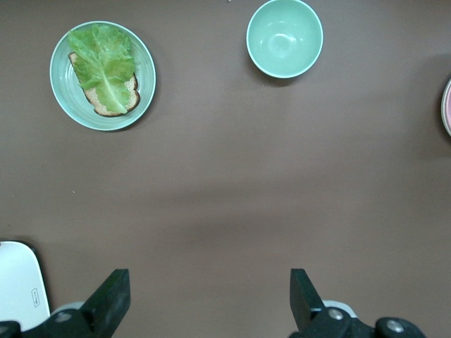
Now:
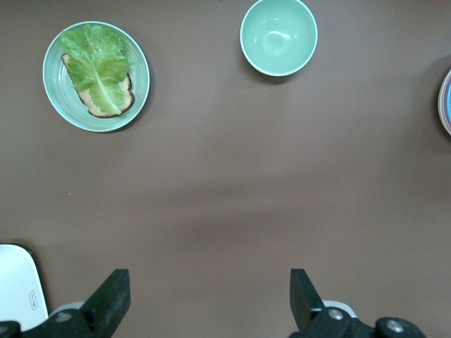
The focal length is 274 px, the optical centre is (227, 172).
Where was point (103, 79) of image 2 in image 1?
[109, 79]
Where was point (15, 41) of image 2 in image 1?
[23, 39]
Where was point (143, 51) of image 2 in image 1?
[149, 51]
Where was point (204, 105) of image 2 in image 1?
[209, 106]
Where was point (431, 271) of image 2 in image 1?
[432, 274]
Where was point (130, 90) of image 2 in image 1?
[135, 89]
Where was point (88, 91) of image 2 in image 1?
[94, 90]
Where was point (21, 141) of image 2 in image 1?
[27, 138]
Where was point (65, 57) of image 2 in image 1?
[72, 56]
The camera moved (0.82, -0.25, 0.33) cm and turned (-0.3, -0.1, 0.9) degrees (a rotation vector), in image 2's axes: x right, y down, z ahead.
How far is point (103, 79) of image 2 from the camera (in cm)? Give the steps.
Match in image 1: (109, 79)
Lens distortion: small
Without the rotation = (109, 79) rotated by (0.3, 0.1, -0.9) degrees = (108, 79)
Parallax in x = 108 - 103 = 5 px, too small to triangulate
Depth by eye ≈ 50.1 cm
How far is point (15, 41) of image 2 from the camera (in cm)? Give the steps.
Match in image 1: (23, 39)
Lens distortion: small
Without the rotation = (23, 39) rotated by (0.3, 0.1, -0.9) degrees = (21, 41)
Parallax in x = 21 - 15 = 6 px, too small to triangulate
Depth by eye ≈ 52.2 cm
